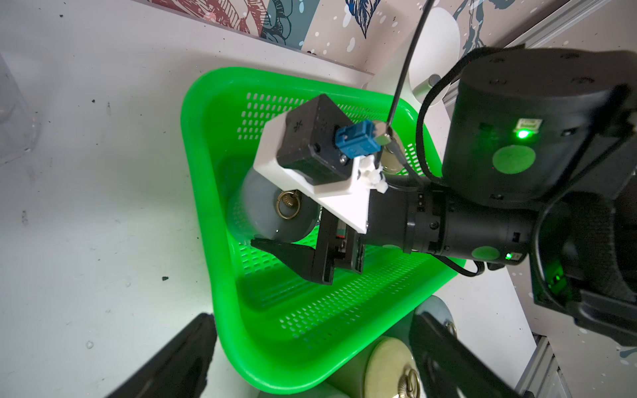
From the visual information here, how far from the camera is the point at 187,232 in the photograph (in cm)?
23.8

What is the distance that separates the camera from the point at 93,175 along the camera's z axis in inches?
8.34

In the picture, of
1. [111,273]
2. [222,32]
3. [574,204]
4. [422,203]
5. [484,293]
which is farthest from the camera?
[484,293]

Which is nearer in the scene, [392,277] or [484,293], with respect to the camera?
[392,277]

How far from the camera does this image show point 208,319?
0.292 ft

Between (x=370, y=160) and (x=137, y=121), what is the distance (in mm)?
263

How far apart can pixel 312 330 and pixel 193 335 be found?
159 millimetres

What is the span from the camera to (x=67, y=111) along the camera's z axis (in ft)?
0.71

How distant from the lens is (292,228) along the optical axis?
19.2 centimetres

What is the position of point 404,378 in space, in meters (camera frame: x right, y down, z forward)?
(0.087, 0.166, 0.214)

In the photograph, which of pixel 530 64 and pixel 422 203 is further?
pixel 422 203

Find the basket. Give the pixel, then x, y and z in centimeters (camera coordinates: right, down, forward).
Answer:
(206,144), at (-8.7, -3.8, 18.0)

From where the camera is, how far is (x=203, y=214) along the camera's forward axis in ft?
0.53

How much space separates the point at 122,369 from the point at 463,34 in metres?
0.85

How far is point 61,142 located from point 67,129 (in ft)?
0.05

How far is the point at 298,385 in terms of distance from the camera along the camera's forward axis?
0.16m

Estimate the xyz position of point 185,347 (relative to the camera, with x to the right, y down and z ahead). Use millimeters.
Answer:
(-42, 47, 73)

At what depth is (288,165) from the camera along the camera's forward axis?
10.7 centimetres
